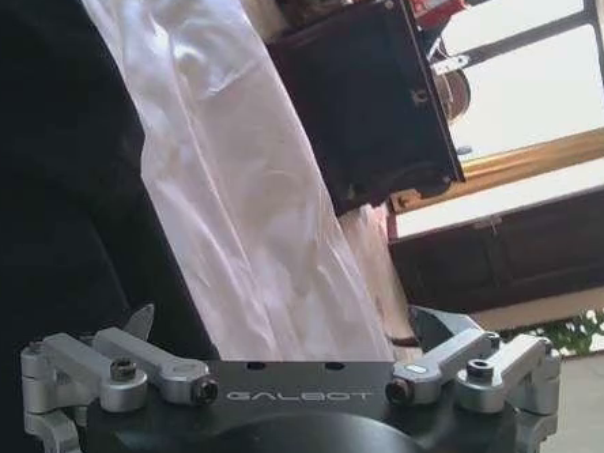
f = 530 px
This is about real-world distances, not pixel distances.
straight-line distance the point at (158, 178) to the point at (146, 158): 1.7 cm.
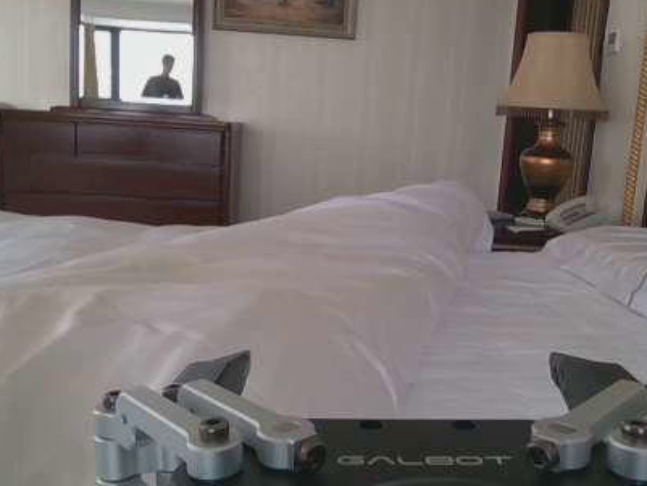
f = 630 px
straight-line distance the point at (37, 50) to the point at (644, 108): 313.1 cm.
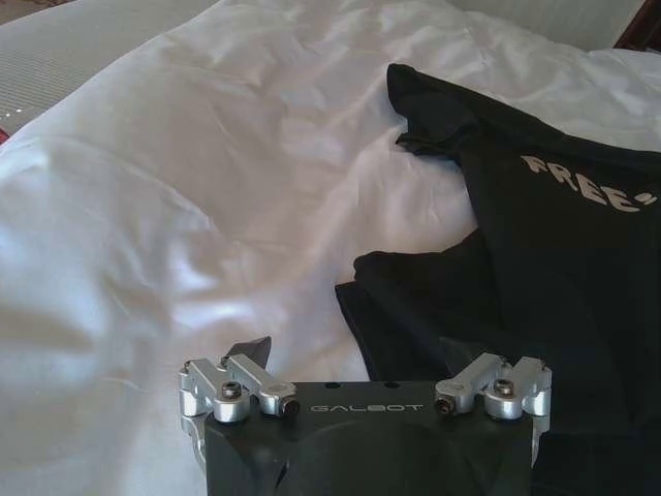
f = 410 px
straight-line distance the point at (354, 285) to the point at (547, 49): 115.3 cm.
